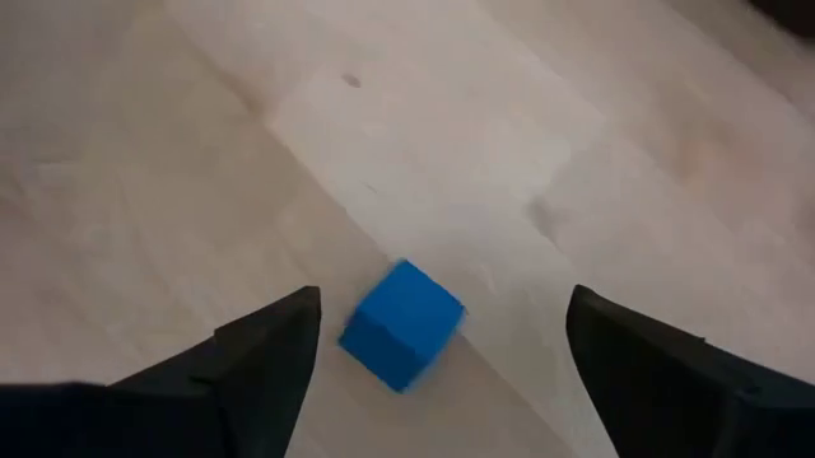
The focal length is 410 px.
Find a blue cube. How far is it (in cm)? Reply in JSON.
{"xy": [401, 323], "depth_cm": 14.3}
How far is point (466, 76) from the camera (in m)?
0.160
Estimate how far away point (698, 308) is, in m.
0.144
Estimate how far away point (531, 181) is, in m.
0.154
